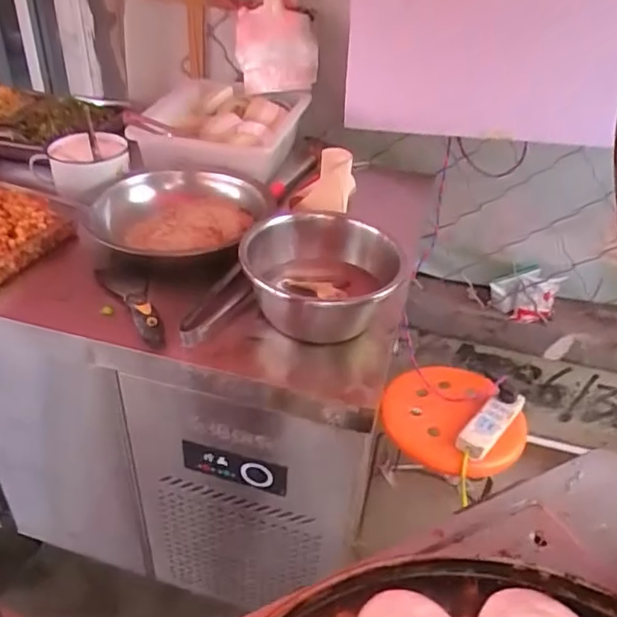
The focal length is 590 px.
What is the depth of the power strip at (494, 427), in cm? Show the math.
Endpoints: (522, 394), (469, 458)
True span: about 15.9 cm
Span in pixels = sqrt((522 - 469)^2 + (458 - 394)^2) = 83 px
Depth = focal length * true span / span in pixels = 590 * 15.9 / 83 = 113.0 cm
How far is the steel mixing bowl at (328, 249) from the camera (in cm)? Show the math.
Endpoints: (244, 273), (408, 273)
True span: about 22.3 cm
Span in pixels = 408 - 244 = 164 px
Depth = focal length * true span / span in pixels = 590 * 22.3 / 164 = 80.2 cm
